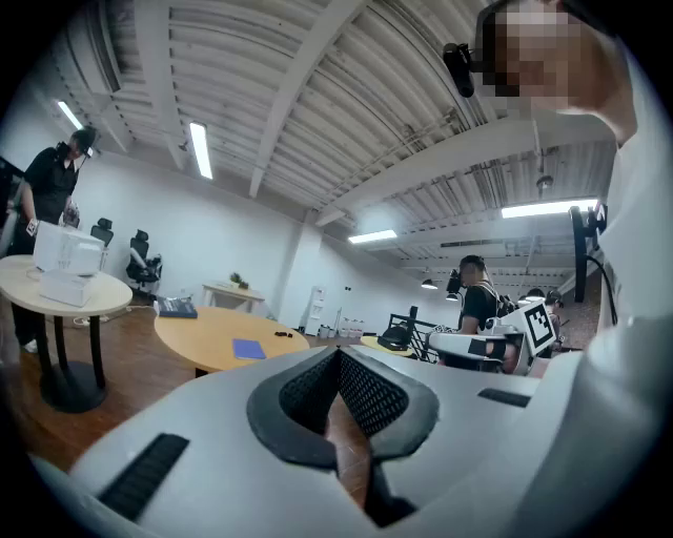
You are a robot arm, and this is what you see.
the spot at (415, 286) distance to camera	648.2 centimeters
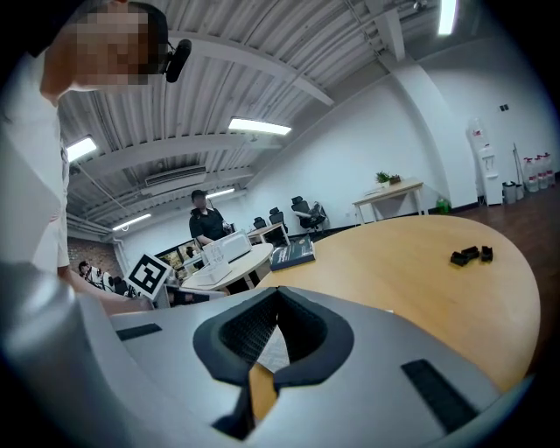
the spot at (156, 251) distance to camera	368.7 centimeters
